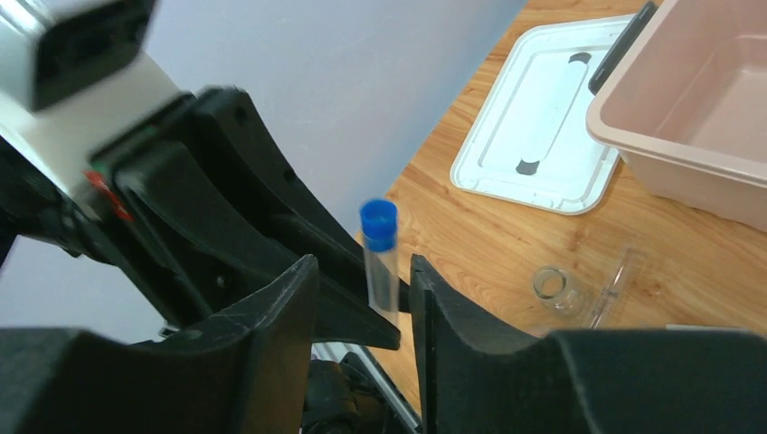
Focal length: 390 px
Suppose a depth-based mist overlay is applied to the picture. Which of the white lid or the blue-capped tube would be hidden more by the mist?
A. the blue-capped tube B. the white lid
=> B
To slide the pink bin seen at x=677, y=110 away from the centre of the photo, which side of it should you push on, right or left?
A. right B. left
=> B
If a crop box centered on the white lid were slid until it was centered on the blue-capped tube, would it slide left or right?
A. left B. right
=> A
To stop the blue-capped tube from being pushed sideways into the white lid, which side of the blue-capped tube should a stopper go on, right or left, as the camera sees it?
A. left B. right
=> B
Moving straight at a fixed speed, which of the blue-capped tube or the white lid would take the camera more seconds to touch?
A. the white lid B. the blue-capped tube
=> A
